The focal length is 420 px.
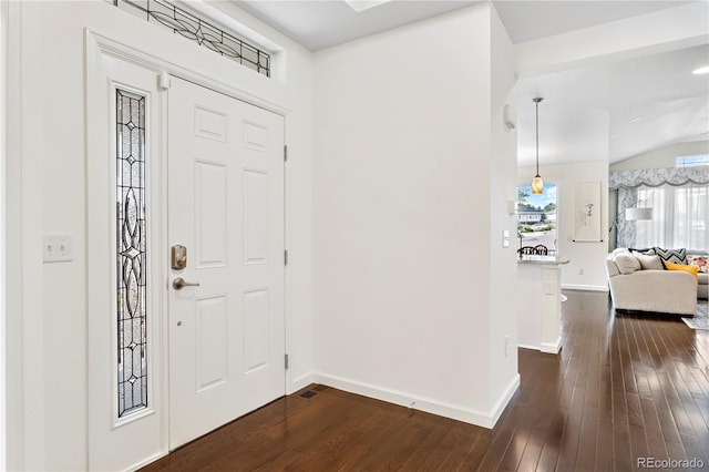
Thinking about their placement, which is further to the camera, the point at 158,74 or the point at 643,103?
the point at 643,103

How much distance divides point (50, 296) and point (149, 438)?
907 mm

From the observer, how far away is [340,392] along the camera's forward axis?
3117 millimetres

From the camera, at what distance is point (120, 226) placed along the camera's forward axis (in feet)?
6.73

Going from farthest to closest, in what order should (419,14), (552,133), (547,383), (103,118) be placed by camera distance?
(552,133)
(547,383)
(419,14)
(103,118)

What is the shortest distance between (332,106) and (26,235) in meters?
2.16

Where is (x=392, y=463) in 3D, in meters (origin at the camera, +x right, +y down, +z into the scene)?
(0.20, 1.18, 2.17)

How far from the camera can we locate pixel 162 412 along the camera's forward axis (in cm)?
222

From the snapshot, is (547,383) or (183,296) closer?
(183,296)

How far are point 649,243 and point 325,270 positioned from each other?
9106 mm

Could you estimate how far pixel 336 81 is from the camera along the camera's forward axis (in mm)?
3199

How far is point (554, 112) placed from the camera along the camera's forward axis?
530cm

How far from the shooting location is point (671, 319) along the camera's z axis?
564cm

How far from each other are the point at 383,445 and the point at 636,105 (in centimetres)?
523

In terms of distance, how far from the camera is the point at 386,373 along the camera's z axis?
118 inches

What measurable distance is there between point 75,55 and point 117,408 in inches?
65.0

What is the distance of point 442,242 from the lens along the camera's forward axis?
2.75 m

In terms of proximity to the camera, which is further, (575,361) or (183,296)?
(575,361)

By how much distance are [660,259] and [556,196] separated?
309 centimetres

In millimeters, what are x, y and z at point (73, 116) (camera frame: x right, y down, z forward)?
(-1240, -526, 1842)

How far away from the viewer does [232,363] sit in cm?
263

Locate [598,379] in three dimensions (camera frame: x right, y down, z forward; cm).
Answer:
(199, 117, 340)

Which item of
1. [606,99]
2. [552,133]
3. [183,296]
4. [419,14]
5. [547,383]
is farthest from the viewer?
[552,133]
